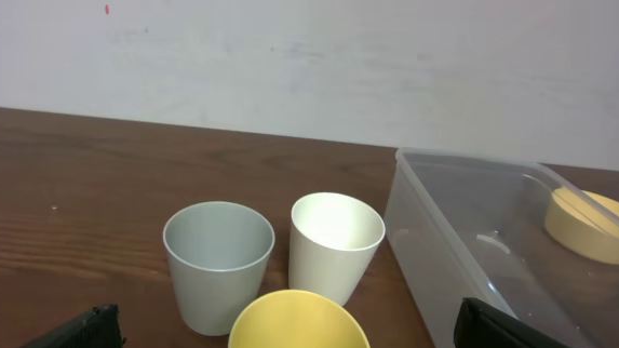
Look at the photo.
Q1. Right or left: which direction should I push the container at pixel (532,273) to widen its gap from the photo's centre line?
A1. right

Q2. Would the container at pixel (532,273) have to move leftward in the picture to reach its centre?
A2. yes

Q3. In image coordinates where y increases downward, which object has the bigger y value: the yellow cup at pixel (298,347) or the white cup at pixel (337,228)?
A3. the yellow cup

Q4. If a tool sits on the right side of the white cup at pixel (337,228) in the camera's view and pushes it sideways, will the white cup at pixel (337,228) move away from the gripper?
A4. no

